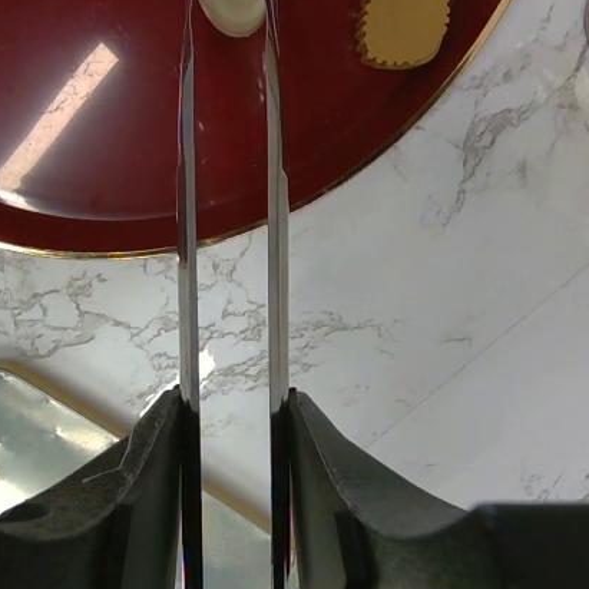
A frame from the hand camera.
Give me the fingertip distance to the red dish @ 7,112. 142 mm
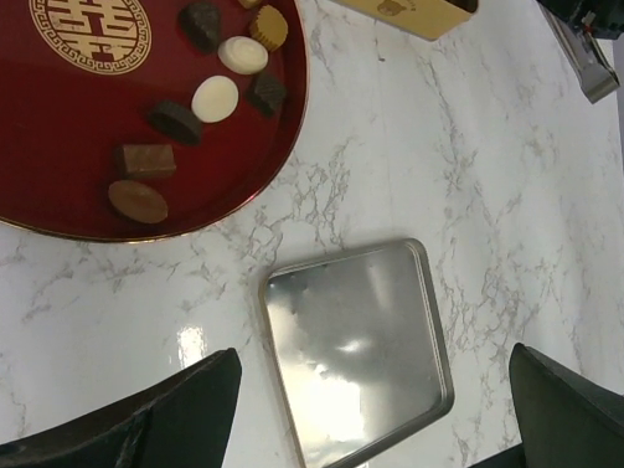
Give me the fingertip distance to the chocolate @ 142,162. 254 mm
